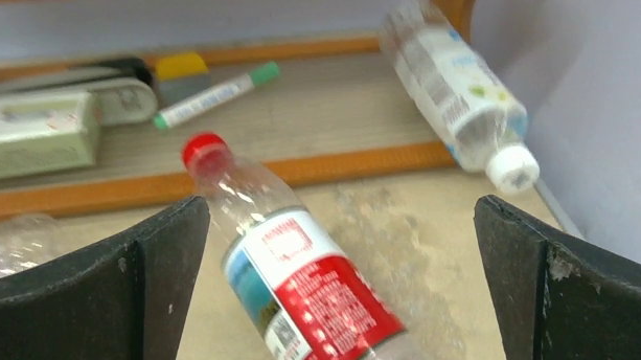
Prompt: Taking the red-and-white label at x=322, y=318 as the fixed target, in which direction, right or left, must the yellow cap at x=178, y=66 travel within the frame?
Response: right

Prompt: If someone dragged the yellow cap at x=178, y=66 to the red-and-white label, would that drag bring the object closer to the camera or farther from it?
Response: closer

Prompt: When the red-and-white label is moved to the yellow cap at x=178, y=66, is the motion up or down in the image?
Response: up

